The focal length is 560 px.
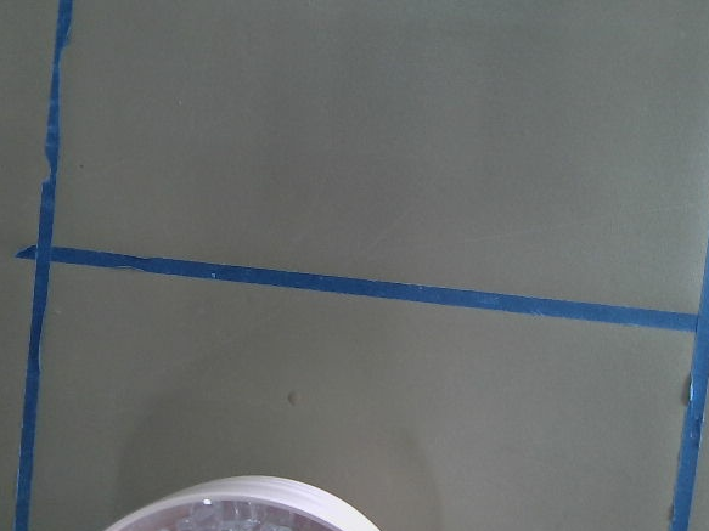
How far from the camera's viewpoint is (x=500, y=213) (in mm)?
330

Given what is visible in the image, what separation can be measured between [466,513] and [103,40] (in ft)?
1.20

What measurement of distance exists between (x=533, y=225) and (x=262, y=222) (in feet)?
0.53

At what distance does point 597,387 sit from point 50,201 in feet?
1.17

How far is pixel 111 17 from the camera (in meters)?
0.35

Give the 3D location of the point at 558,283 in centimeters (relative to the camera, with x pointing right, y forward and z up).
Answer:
(11.9, 32.8, -1.1)

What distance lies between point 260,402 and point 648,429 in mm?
229

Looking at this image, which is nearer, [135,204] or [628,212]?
[628,212]

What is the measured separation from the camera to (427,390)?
337 millimetres

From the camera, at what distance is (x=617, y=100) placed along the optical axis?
322 mm

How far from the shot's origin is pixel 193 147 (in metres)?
0.35

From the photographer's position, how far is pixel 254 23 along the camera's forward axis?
34.2cm

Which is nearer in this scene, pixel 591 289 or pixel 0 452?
pixel 591 289

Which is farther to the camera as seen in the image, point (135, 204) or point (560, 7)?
point (135, 204)

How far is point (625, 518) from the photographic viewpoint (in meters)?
0.33

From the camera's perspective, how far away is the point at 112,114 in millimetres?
353

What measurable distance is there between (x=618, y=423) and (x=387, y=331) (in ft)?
0.47

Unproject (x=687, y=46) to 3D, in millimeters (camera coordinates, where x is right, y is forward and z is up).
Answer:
(187, 318, 123)

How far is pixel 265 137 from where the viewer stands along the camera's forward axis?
34.3 cm

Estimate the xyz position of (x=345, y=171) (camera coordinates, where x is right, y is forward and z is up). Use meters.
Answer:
(-0.005, 0.339, 0.056)

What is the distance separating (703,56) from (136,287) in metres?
0.36
